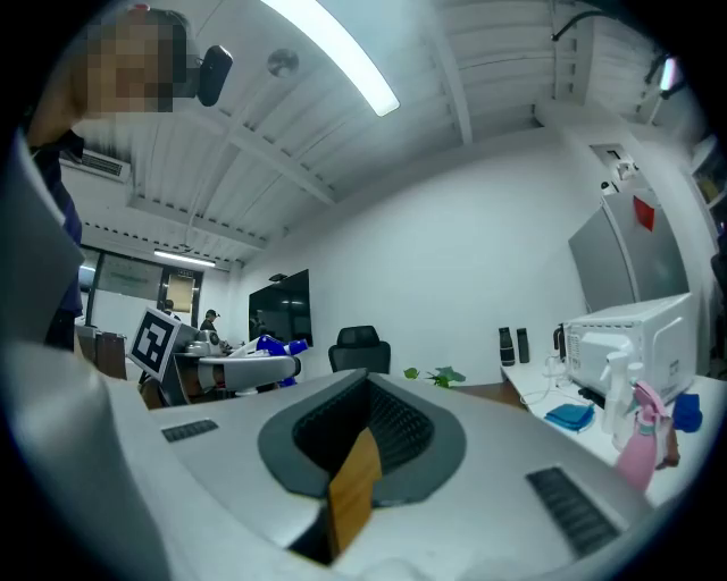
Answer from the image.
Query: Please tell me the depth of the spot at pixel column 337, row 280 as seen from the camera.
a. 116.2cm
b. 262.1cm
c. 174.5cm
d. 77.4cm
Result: c
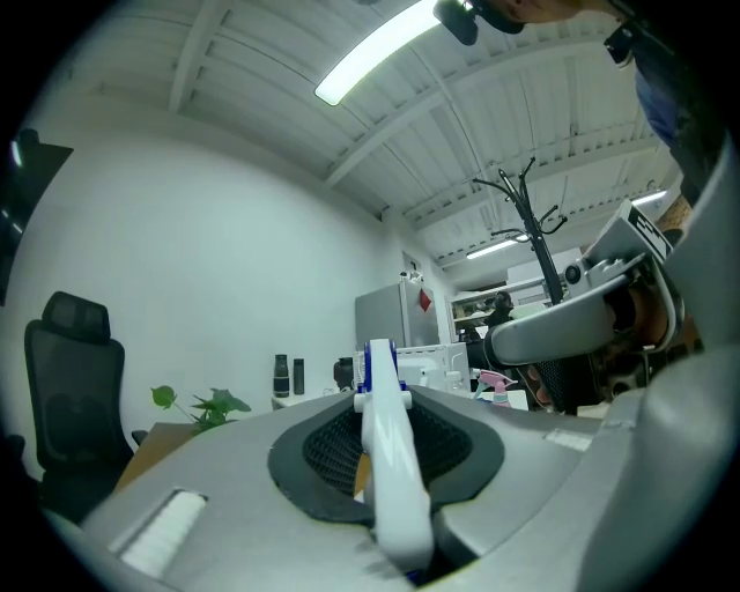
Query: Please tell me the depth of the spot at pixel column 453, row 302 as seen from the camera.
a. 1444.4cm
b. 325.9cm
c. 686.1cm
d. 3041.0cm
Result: b
